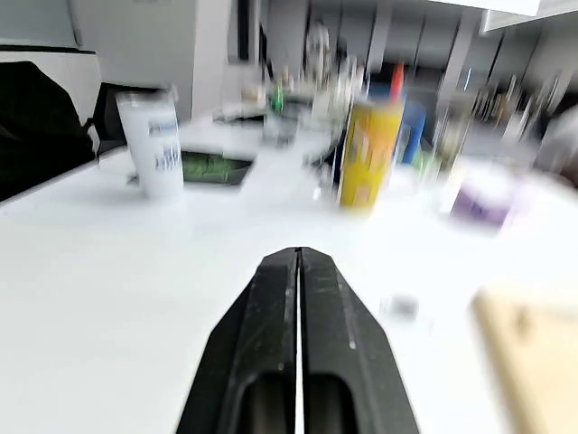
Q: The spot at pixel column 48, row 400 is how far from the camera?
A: The depth is 7.9 in.
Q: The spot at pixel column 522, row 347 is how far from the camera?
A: The depth is 9.9 in.
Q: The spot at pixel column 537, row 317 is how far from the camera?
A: The depth is 11.7 in.
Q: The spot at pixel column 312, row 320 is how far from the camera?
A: The depth is 2.5 in.
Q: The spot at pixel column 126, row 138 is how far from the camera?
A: The depth is 17.3 in.
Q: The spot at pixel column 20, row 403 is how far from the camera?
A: The depth is 7.8 in.
